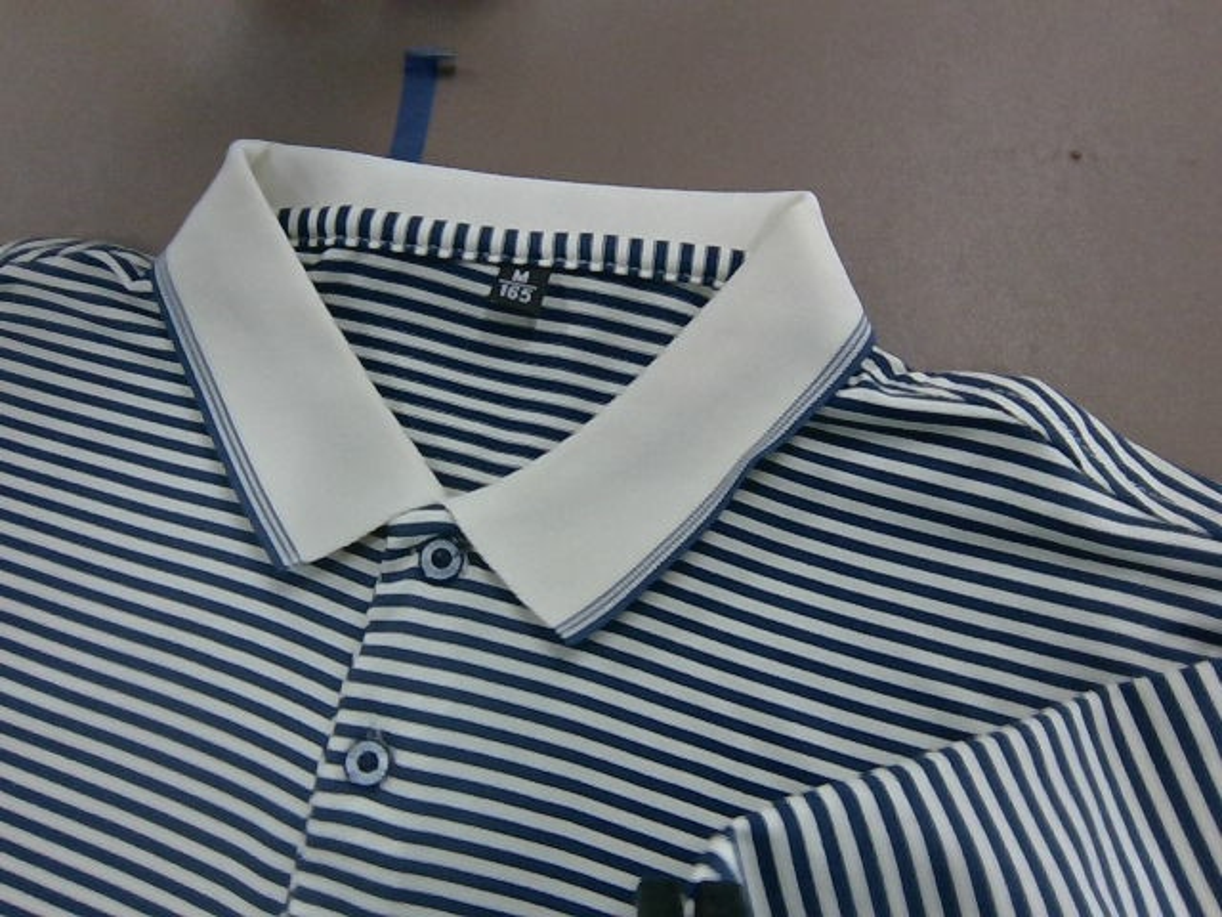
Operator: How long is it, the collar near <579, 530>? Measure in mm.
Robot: ~160 millimetres.
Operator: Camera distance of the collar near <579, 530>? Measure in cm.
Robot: ~21.8 centimetres.
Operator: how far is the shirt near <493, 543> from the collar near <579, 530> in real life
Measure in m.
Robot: ~0.022 metres.
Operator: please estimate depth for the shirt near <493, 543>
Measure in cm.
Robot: ~21.8 centimetres.
